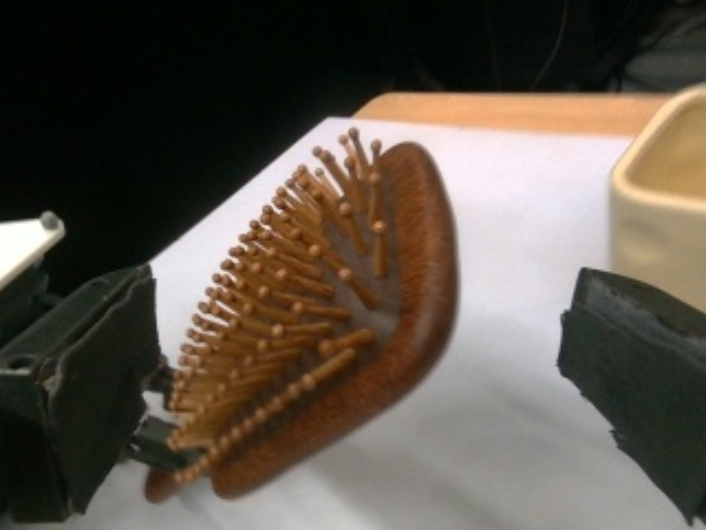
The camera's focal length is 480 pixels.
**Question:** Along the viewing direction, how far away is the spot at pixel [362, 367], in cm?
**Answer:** about 10.2 cm

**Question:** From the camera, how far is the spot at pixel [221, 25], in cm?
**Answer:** about 110.2 cm

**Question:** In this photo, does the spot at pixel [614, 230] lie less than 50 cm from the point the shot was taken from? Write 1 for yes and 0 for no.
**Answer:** 1

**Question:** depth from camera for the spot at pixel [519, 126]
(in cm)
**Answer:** about 47.4 cm

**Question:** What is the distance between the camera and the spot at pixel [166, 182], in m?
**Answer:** about 1.100 m

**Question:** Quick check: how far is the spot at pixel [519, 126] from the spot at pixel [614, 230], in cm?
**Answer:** about 30.9 cm

